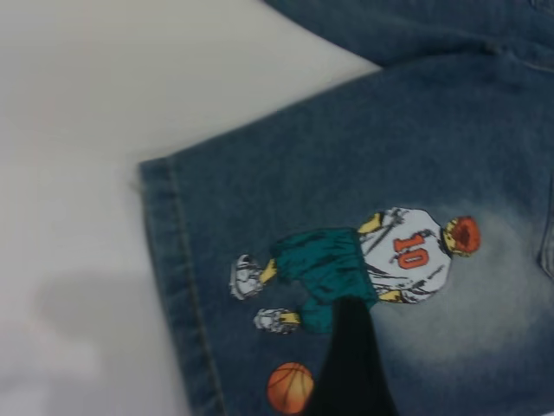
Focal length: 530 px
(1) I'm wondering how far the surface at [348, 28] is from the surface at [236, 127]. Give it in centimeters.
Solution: 8.3 cm or so.
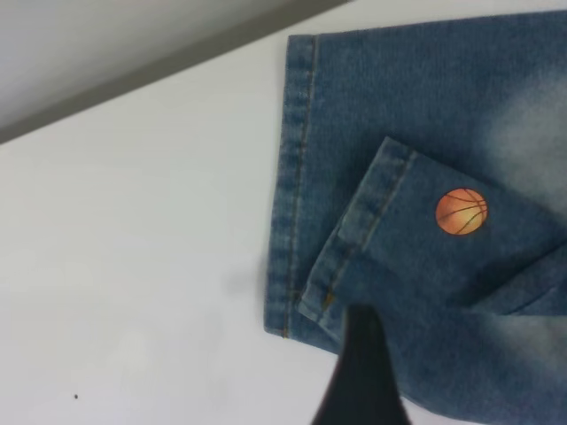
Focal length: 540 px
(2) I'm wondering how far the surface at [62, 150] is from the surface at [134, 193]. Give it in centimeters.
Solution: 5.5 cm or so.
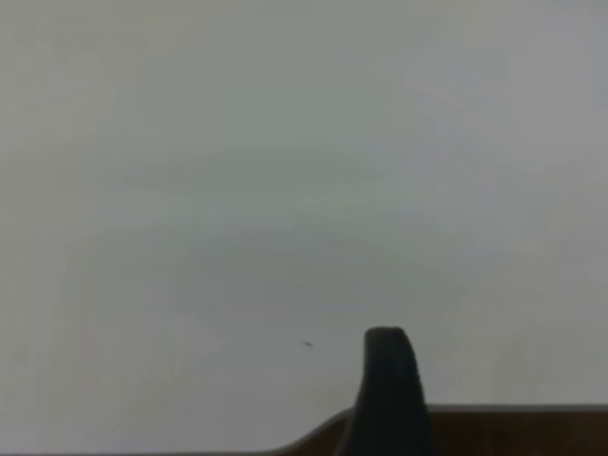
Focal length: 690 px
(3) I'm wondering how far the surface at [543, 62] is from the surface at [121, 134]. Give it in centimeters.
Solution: 26.6 cm or so.
